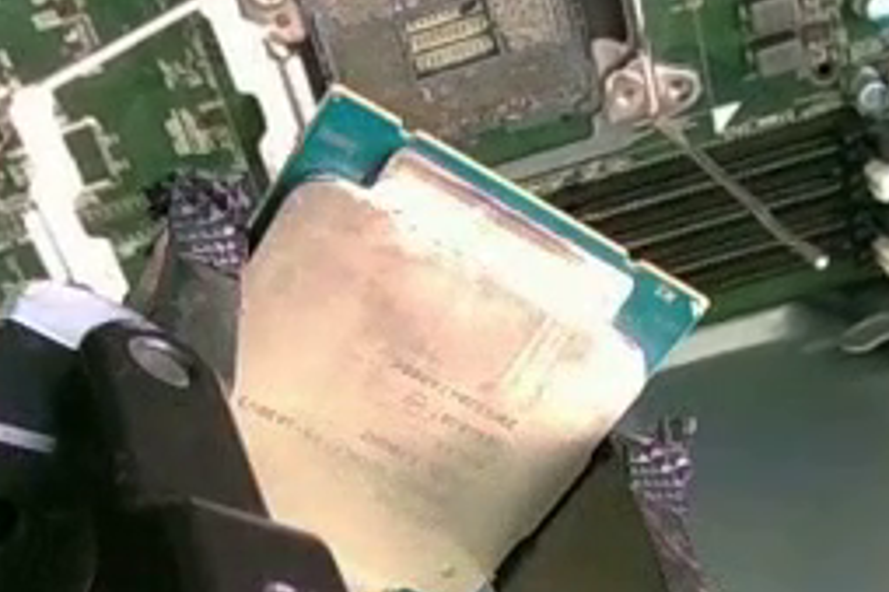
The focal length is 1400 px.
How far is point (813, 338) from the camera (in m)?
0.34
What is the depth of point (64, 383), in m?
0.11
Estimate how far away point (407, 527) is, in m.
0.15
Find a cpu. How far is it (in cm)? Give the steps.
Pixel: (446, 401)
Edges: (242, 275), (580, 475)
Apparent span = √((580 − 242)² + (475 − 275)²) = 393 px
Actual span ≈ 4.1 cm
Depth = focal length × actual span / apparent span = 1400 × 4.1 / 393 = 14.6 cm
